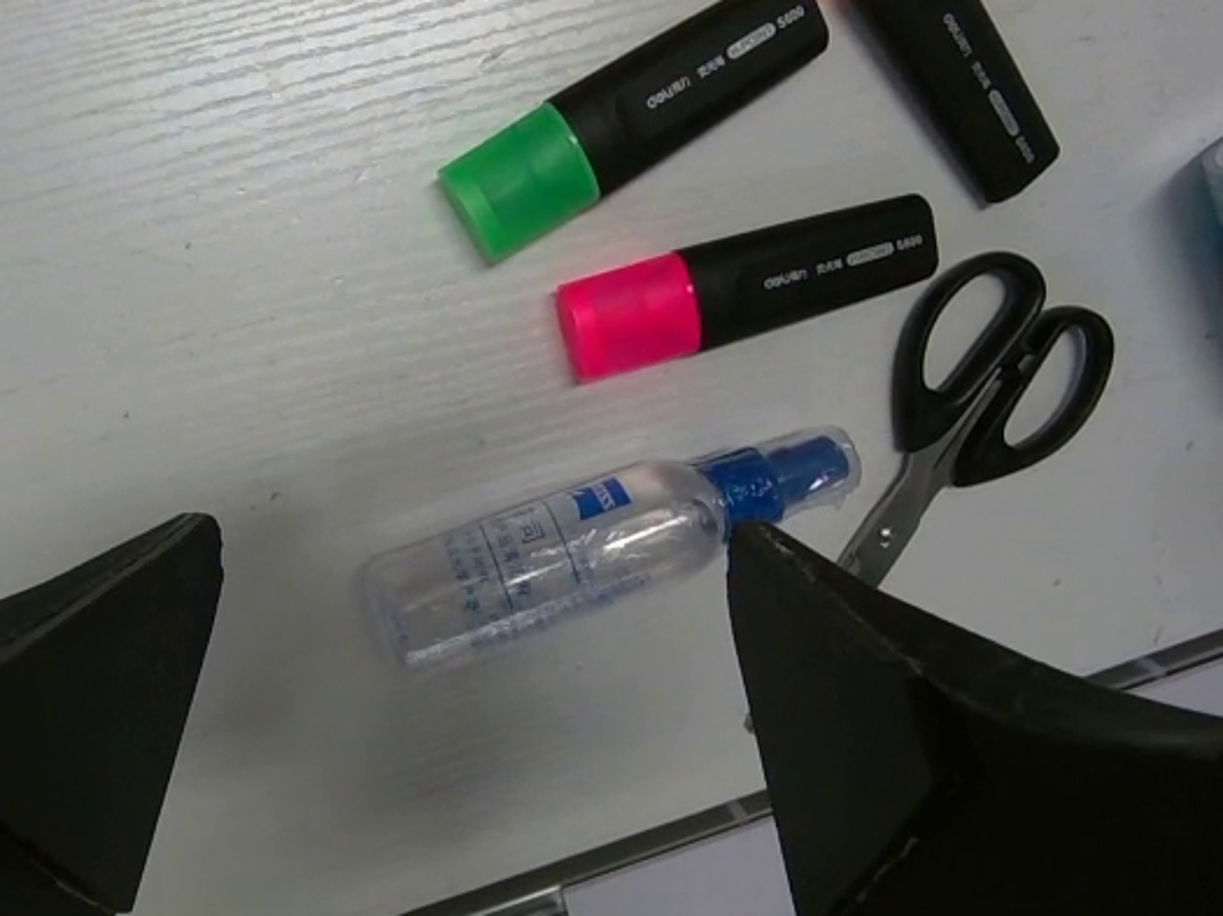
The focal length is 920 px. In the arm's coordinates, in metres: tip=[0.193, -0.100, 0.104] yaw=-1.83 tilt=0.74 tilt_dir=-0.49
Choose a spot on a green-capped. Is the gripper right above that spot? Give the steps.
Green-capped: pixel (515, 187)
Where the gripper would land: (409, 438)
Offset right in the picture ≈ 0.025 m
Offset up in the picture ≈ 0.063 m
Picture right, in the arm's axes = (cos(yaw), sin(yaw)) = (cos(-1.83), sin(-1.83)) = (-0.256, -0.967)
Picture up, in the arm's axes = (-sin(yaw), cos(yaw)) = (0.967, -0.256)
Move = offset right × picture right + offset up × picture up = 0.025 × (-0.256, -0.967) + 0.063 × (0.967, -0.256) = (0.055, -0.040) m
New position = tip + move = (0.193, -0.100) + (0.055, -0.040) = (0.248, -0.140) m
Distance to move = √(0.055² + (-0.040)²) = 0.068 m
Lined up (within 0.02 m)? 0.068 ≥ 0.02, so no
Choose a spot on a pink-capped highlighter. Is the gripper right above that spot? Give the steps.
Pink-capped highlighter: pixel (709, 297)
Where the gripper would land: (409, 438)
Offset right in the picture ≈ 0.075 m
Offset up in the picture ≈ 0.037 m
Picture right, in the arm's axes = (cos(yaw), sin(yaw)) = (cos(-1.83), sin(-1.83)) = (-0.256, -0.967)
Picture up, in the arm's axes = (-sin(yaw), cos(yaw)) = (0.967, -0.256)
Move = offset right × picture right + offset up × picture up = 0.075 × (-0.256, -0.967) + 0.037 × (0.967, -0.256) = (0.017, -0.082) m
New position = tip + move = (0.193, -0.100) + (0.017, -0.082) = (0.210, -0.182) m
Distance to move = √(0.017² + (-0.082)²) = 0.084 m
Lined up (within 0.02 m)? 0.084 ≥ 0.02, so no
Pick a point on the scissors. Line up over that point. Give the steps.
Scissors: pixel (951, 425)
Where the gripper would land: (409, 438)
Offset right in the picture ≈ 0.156 m
Offset up in the picture ≈ 0.001 m
Picture right, in the arm's axes = (cos(yaw), sin(yaw)) = (cos(-1.83), sin(-1.83)) = (-0.256, -0.967)
Picture up, in the arm's axes = (-sin(yaw), cos(yaw)) = (0.967, -0.256)
Move = offset right × picture right + offset up × picture up = 0.156 × (-0.256, -0.967) + 0.001 × (0.967, -0.256) = (-0.039, -0.151) m
New position = tip + move = (0.193, -0.100) + (-0.039, -0.151) = (0.154, -0.251) m
Distance to move = √((-0.039)² + (-0.151)²) = 0.156 m
Lined up before moving (within 0.02 m)? 0.156 ≥ 0.02, so no
